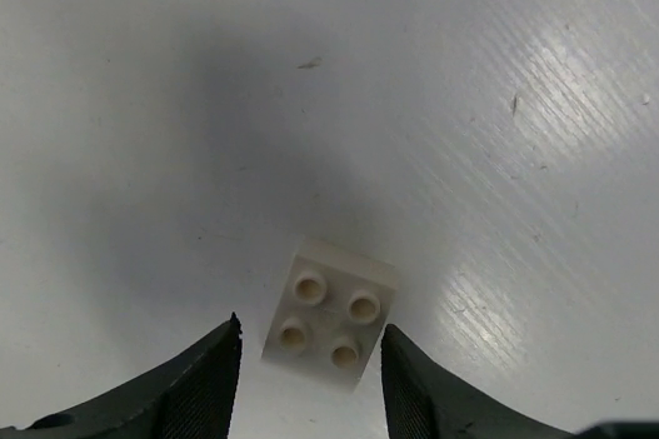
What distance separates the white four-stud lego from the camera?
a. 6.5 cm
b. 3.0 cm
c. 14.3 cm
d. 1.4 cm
c. 14.3 cm
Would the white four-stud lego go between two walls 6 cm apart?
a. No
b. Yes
b. Yes
